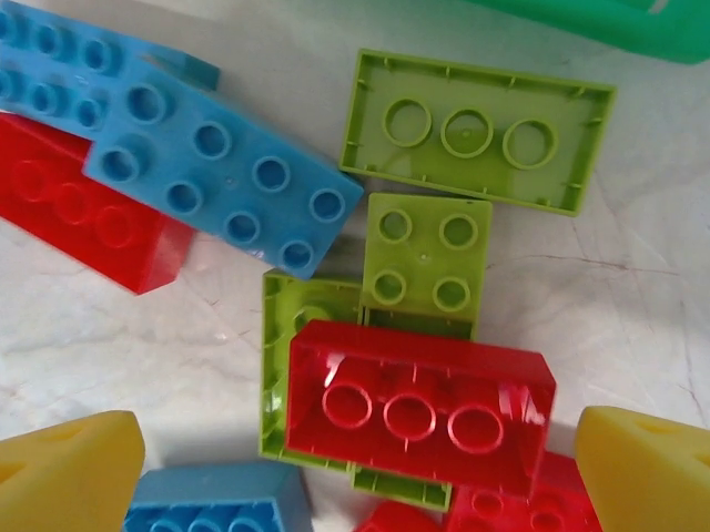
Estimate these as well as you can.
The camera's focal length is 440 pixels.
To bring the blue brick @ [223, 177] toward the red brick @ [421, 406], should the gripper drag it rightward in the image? yes
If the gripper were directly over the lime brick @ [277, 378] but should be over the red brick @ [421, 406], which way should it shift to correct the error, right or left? right
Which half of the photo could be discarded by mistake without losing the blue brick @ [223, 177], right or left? right
